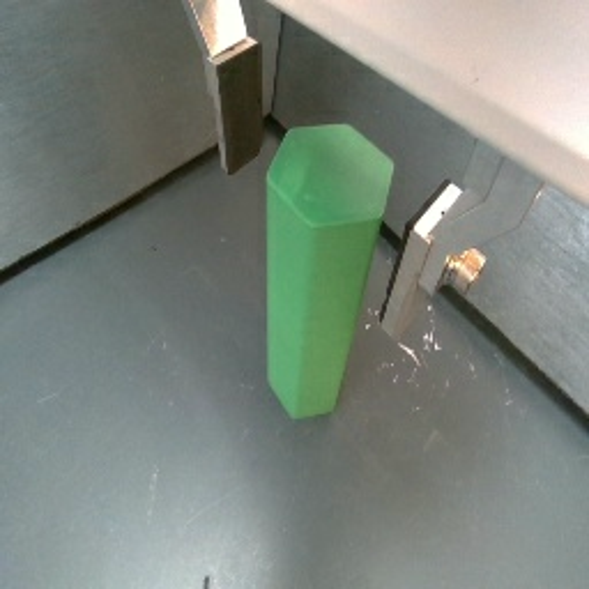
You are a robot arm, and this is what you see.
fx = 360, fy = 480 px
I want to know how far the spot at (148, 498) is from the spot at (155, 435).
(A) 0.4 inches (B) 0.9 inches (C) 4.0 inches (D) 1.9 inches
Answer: B
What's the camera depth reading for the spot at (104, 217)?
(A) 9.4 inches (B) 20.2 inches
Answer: A
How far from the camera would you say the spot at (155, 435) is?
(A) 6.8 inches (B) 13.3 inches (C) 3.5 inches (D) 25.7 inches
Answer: A
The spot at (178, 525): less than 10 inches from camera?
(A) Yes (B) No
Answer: A
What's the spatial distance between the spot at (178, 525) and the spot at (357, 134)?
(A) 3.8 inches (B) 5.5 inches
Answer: B
